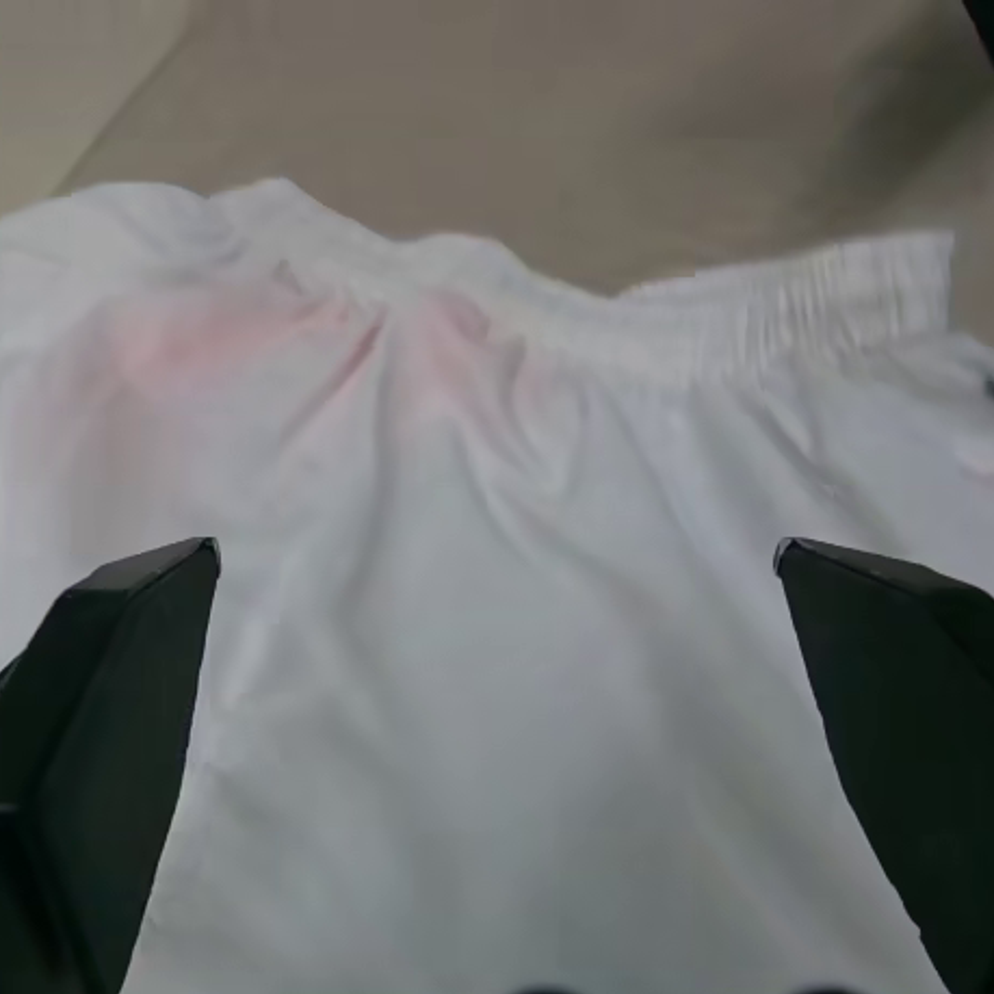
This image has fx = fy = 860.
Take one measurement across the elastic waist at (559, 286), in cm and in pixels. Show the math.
Physical span ≈ 18.8 cm
Opposite edges: (296, 266), (946, 317)
Span in pixels = sqrt((946 - 296)^2 + (317 - 266)^2) = 652 px
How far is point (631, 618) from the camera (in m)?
0.196
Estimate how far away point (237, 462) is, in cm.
23.8
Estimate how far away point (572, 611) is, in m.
0.199
